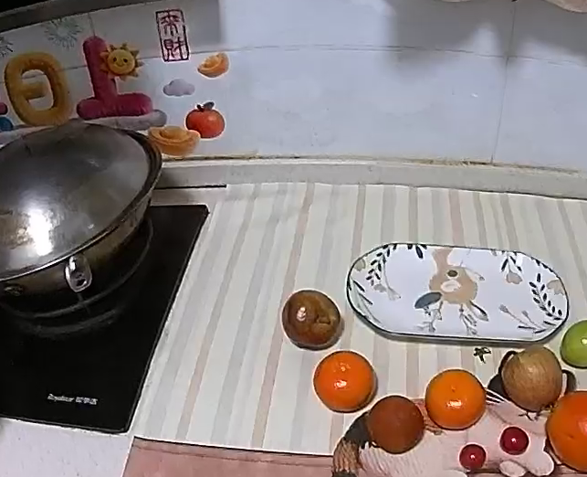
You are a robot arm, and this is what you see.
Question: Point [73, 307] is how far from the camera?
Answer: 25.9 in

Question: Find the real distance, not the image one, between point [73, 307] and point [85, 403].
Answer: 4.8 in

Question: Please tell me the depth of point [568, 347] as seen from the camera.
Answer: 22.9 in

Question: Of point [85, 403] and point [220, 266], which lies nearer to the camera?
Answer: point [85, 403]

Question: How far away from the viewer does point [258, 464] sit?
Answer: 21.1 in

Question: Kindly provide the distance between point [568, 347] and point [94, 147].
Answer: 25.5 in

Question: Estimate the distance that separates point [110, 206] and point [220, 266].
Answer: 7.6 in

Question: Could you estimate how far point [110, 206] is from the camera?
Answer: 25.2 in

